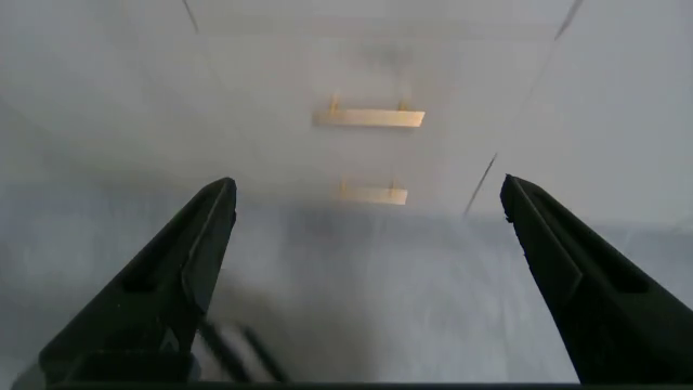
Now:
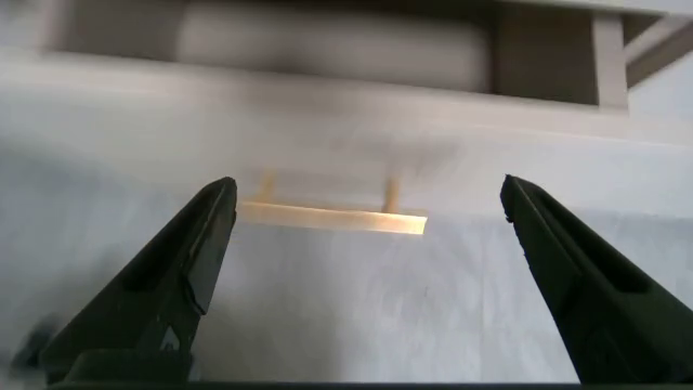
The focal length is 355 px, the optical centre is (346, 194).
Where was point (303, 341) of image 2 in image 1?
[342, 346]
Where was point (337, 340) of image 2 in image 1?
[372, 345]
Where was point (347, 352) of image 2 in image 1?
[381, 356]
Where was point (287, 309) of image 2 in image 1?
[328, 316]
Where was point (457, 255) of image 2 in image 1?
[477, 271]
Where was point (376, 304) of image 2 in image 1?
[406, 314]
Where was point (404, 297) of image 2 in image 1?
[431, 307]
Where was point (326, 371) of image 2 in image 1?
[363, 375]
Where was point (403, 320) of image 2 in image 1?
[431, 328]
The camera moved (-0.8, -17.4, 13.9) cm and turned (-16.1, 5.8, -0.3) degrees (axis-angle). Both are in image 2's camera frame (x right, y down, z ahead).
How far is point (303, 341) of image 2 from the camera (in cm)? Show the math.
Same point in image 1: (342, 346)
Lens distortion: small
With the camera's turn undone = (342, 346) rotated by (16.1, -5.8, 0.3) degrees = (307, 238)
Parallax in y = 238 - 341 = -103 px
Pixels from centre = 238 - 194 = 44 px
Depth = (focal length * move down - pixels from centre * move ahead) / parallax = (355 * (-17.4) - 44 * 13.9) / (-103) = (-6177 - 611.6) / (-103) = -6788.6 / (-103) = 65.9 cm
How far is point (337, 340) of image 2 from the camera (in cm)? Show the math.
Same point in image 1: (372, 345)
Lens distortion: small
With the camera's turn undone = (372, 345) rotated by (16.1, -5.8, 0.3) degrees = (335, 237)
Parallax in y = 237 - 340 = -103 px
Pixels from centre = 237 - 194 = 43 px
Depth = (focal length * move down - pixels from centre * move ahead) / parallax = (355 * (-17.4) - 43 * 13.9) / (-103) = (-6177 - 597.7) / (-103) = -6774.7 / (-103) = 65.8 cm
